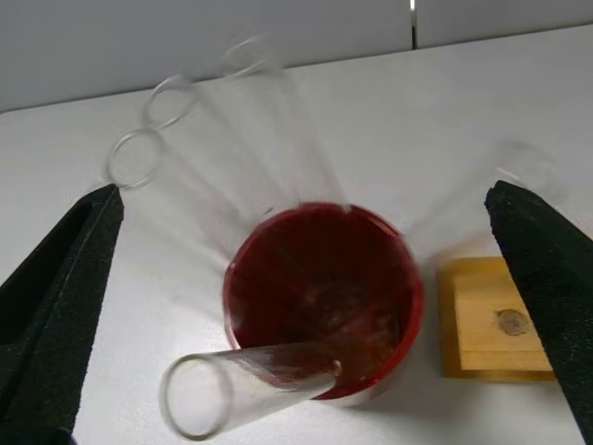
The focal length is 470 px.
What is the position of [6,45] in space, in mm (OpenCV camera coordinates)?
(-221, -135, 344)

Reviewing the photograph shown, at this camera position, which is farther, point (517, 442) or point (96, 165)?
point (96, 165)

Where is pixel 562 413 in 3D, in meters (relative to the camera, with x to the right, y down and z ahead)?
(0.129, 0.093, 0.237)

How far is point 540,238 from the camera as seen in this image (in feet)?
0.331

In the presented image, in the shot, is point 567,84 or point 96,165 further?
point 96,165

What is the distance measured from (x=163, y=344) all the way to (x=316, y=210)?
0.513ft

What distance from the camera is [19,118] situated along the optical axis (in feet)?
1.380

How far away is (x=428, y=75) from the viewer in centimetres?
32.7

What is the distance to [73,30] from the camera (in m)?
0.330

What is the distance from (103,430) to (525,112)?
0.329 m

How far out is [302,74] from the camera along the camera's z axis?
1.166 feet

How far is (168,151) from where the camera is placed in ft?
1.183

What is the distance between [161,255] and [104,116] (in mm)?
149

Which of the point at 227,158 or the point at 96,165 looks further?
the point at 96,165

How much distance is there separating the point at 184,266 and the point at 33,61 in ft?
0.695

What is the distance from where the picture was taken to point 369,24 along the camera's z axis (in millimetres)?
318

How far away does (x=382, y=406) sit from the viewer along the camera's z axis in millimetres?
257

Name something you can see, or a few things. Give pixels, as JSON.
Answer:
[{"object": "clear empty tube", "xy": [244, 386]}]
